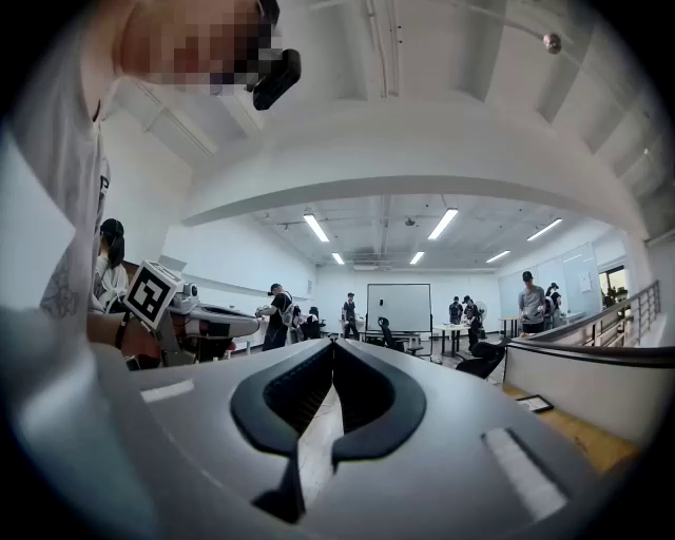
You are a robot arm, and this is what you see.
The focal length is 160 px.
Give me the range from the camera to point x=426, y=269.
549 centimeters.
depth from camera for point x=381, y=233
478 centimeters.
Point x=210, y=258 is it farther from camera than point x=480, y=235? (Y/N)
N.
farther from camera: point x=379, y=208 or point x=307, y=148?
Point x=379, y=208.
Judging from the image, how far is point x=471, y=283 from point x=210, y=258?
801 centimeters.
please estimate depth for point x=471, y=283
494 centimeters.
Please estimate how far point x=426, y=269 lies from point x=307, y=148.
572 centimeters.
